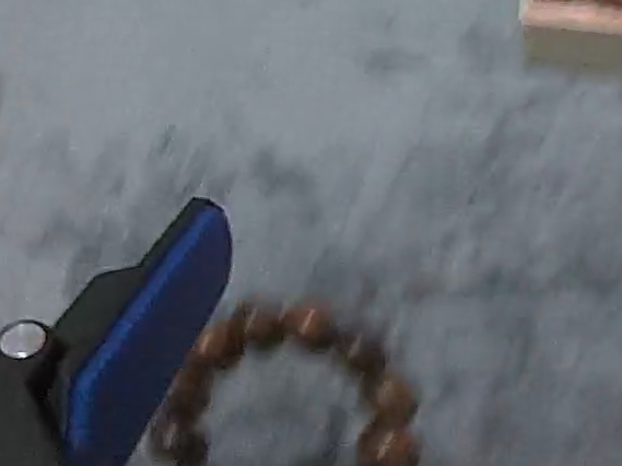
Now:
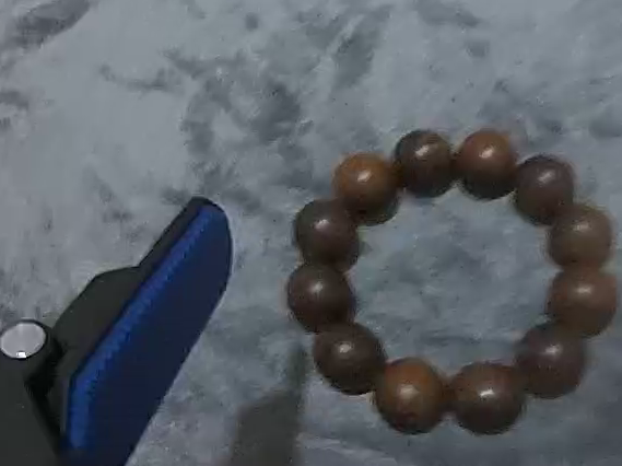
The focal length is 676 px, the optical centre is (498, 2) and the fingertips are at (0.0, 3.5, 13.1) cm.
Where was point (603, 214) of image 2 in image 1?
[409, 379]
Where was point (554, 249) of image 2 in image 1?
[367, 407]
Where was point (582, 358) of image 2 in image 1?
out of view
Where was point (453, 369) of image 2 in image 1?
out of view
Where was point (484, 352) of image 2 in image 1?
out of view
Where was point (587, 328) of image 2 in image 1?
out of view
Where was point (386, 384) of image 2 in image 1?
out of view
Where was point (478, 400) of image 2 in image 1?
out of view
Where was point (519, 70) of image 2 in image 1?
[347, 234]
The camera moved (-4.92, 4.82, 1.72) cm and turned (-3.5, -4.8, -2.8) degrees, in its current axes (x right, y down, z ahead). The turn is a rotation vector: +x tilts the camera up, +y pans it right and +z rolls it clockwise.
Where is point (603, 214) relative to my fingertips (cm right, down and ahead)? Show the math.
Same point in image 1: (409, 379)
Lens distortion: too large to triangulate
Depth by eye ≈ 18.6 cm
Right of the camera ≈ 3.0 cm
Down from the camera ≈ 6.1 cm
Offset = (right, down, depth) - fingertips = (3.0, 6.1, 18.6) - (0.0, 3.5, 13.1) = (3.0, 2.6, 5.5) cm
Between the fingers? no
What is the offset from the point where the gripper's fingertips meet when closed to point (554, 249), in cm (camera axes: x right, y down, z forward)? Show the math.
Same point in image 1: (367, 407)
Lens distortion: too large to triangulate
Depth by eye ≈ 18.1 cm
Right of the camera ≈ 1.6 cm
Down from the camera ≈ 7.0 cm
Offset = (right, down, depth) - fingertips = (1.6, 7.0, 18.1) - (0.0, 3.5, 13.1) = (1.6, 3.5, 5.0) cm
Between the fingers? no
